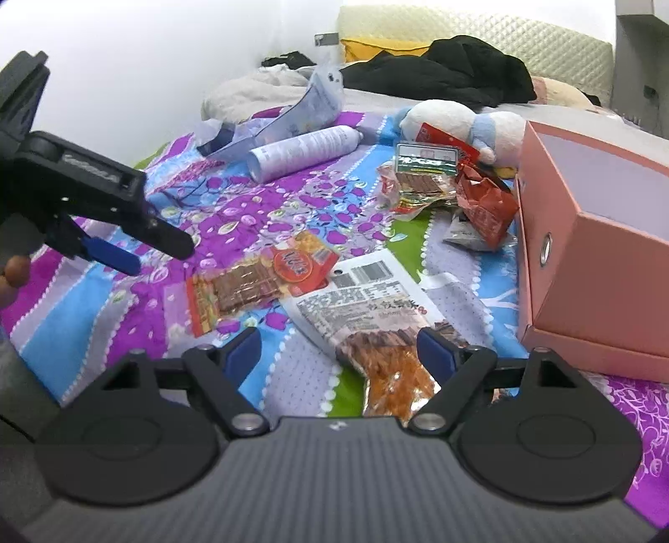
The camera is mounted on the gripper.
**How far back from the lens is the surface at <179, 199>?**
15.7in

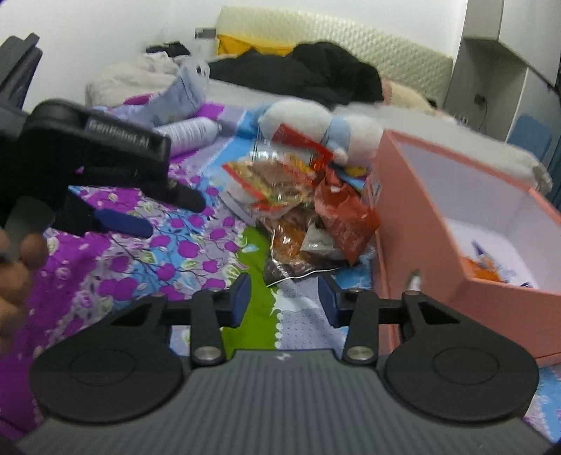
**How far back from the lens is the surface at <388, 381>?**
1.8in

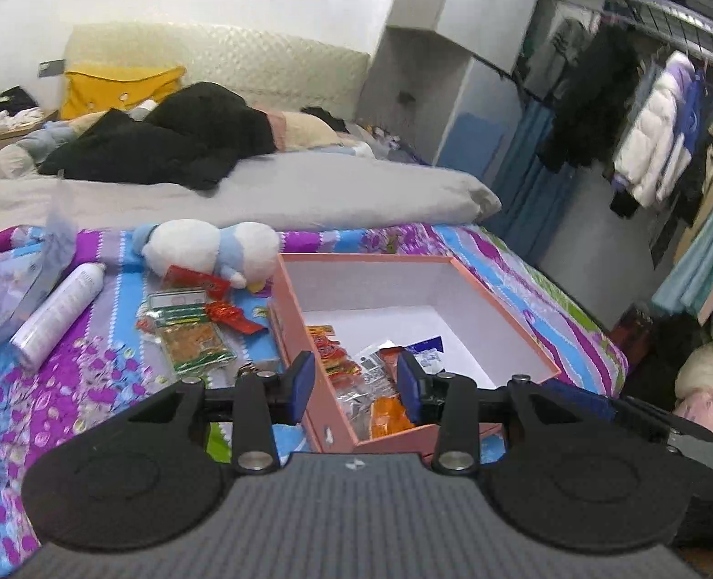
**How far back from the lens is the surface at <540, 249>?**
93.6in

